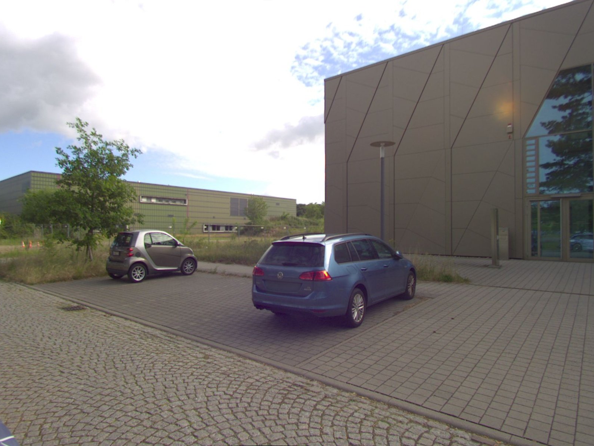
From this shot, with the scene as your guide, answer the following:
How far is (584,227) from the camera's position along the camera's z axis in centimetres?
1484

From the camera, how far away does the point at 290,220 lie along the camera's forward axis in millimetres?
79635

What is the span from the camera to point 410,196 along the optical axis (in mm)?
18774

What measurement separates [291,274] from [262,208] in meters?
65.9

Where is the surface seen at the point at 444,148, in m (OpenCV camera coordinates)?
(6.86, -3.35, 17.84)

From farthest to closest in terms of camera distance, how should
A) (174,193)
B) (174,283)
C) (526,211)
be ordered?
1. (174,193)
2. (526,211)
3. (174,283)

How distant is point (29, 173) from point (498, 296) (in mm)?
65687

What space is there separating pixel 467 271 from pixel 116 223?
12.6 meters

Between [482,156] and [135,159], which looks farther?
[482,156]

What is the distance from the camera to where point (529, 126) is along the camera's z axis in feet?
52.2

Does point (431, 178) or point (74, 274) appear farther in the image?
point (431, 178)

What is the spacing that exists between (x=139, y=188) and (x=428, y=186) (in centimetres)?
6250

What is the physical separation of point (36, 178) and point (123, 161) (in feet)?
176

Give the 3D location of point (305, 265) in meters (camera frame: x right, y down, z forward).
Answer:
(0.12, 0.62, 5.69)

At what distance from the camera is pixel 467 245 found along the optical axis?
17197 millimetres

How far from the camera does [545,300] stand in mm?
8039

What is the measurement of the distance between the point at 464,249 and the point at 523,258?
87.8 inches

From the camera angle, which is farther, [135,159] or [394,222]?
[394,222]

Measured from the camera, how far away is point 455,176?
17576mm

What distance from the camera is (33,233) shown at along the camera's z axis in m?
42.6

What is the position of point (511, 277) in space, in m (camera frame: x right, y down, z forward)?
(6.17, 1.53, 11.21)

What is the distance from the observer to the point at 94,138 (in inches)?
517

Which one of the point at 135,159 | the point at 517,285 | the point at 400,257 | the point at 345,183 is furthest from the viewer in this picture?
the point at 345,183
